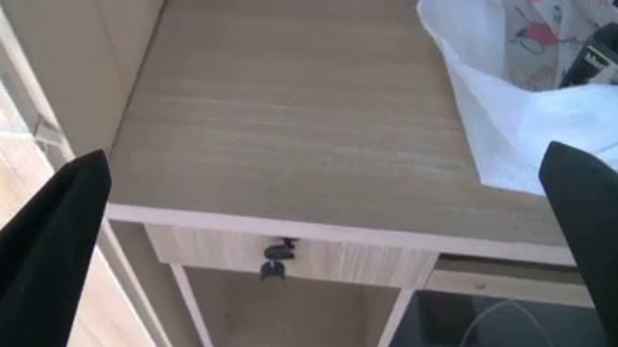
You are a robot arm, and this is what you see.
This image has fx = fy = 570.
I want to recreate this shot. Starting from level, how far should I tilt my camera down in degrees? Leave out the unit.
54

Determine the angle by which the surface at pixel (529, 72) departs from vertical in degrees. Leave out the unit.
87

